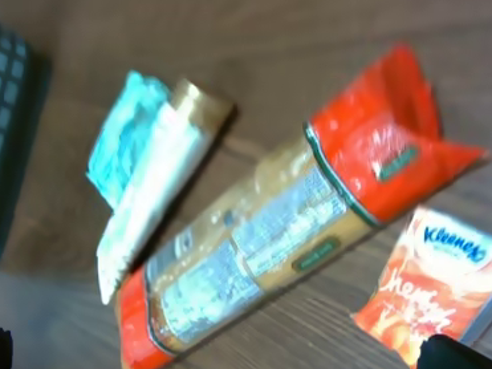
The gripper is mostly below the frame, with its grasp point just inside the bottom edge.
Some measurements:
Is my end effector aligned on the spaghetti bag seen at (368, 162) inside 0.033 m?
Nope
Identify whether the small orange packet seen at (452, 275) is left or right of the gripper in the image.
Right
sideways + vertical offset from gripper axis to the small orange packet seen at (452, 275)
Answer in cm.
Right: 11.0 cm and down: 4.5 cm
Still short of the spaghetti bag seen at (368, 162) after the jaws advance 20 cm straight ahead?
Nope
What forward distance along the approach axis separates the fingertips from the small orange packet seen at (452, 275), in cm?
9.5 cm
